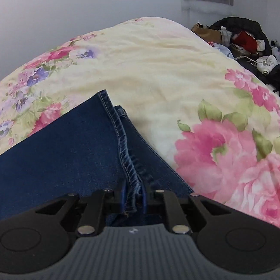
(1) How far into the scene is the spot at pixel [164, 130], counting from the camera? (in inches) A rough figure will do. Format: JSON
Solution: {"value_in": 9}
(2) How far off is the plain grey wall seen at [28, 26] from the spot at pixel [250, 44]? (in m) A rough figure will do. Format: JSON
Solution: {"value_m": 2.34}
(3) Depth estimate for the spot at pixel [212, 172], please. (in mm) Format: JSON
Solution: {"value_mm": 187}
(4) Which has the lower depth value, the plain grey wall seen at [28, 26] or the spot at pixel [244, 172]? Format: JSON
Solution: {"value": "spot at pixel [244, 172]"}
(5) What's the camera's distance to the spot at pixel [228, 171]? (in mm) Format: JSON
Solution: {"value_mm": 186}
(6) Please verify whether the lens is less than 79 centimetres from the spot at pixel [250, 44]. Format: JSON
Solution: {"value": false}
